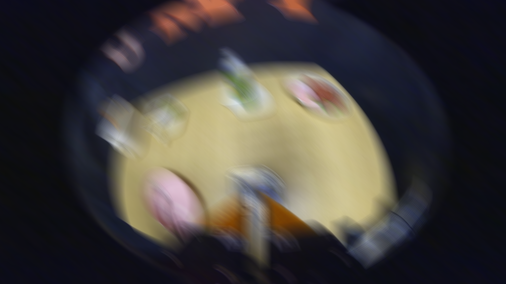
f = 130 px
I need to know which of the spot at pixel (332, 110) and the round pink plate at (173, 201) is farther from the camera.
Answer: the spot at pixel (332, 110)
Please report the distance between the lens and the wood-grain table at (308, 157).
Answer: about 30.0 centimeters
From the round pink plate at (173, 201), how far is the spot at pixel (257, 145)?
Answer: about 30.9 centimeters
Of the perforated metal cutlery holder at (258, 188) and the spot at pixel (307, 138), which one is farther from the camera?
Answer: the spot at pixel (307, 138)
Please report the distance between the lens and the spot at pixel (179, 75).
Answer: about 48.8 centimeters
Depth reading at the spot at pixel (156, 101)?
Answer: about 49.7 centimeters
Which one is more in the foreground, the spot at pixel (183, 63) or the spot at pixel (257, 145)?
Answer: the spot at pixel (257, 145)
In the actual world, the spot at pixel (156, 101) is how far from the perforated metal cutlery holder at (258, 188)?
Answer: about 69.2 centimeters
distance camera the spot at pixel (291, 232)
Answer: about 6.7 centimeters
